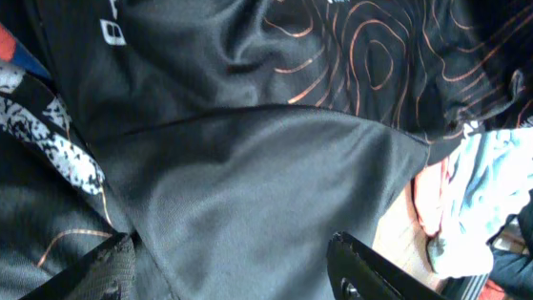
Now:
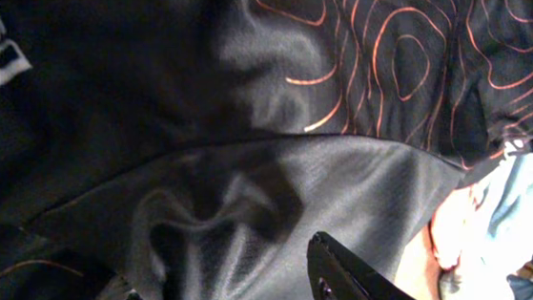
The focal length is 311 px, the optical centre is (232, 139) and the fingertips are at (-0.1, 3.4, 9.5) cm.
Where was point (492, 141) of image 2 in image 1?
[449, 124]
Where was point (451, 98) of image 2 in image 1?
[415, 89]
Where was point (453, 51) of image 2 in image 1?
[413, 52]
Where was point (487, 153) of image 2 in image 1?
[446, 133]
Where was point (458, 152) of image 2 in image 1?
[422, 129]
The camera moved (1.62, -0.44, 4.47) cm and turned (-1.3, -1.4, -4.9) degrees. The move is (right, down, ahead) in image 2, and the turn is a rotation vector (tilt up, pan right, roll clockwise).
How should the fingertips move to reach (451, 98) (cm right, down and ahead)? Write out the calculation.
Match in image 1: (415, 89)
Lens distortion: small
Without the rotation = (415, 89) rotated by (1.3, 1.4, 4.9) degrees = (430, 97)
Shift in x = 430 − 451 = -21 px
Pixels from centre = 430 − 232 = 198 px
Depth = (focal length × move right − pixels from centre × move ahead) / shift = (311 × 1.62 − 198 × 4.47) / (-21) = (503.82 − 885.06) / (-21) = -381.24 / (-21) = 18.2 cm
Right of the camera ≈ 13.0 cm
Down from the camera ≈ -2.4 cm
From the fingertips = (right, down, depth) − fingertips = (13.0, -2.4, 18.2) − (-0.1, 3.4, 9.5) = (13.1, -5.8, 8.7) cm
If I closed now, would that point be between the fingertips? no
